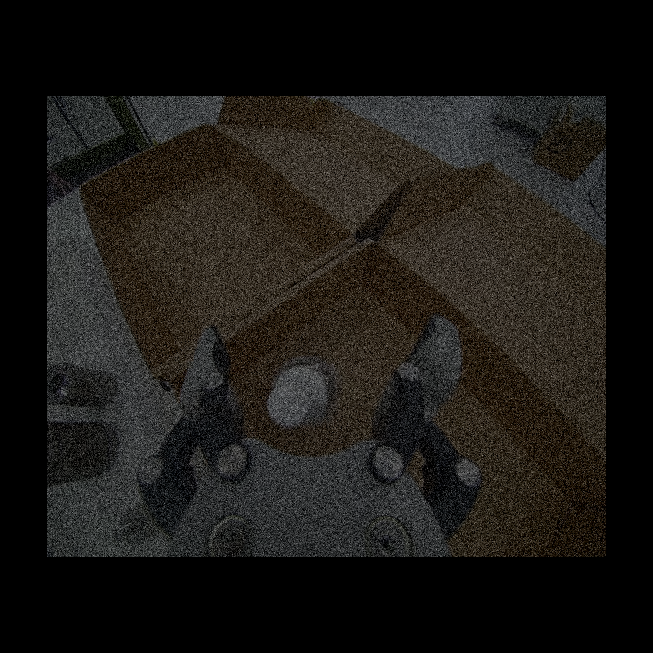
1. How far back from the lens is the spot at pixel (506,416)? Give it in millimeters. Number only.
178
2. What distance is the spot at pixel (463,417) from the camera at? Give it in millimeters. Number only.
193
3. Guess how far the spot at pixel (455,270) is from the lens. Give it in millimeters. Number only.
195
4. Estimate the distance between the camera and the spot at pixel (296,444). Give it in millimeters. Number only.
188
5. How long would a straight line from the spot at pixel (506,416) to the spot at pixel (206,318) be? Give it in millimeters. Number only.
323
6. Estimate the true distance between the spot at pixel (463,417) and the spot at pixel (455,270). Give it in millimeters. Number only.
143
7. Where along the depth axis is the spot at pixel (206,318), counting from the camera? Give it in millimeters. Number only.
240
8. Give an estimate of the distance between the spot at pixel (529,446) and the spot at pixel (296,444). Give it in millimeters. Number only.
217
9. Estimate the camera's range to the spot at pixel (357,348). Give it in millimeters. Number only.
223
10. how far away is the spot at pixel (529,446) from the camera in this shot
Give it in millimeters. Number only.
172
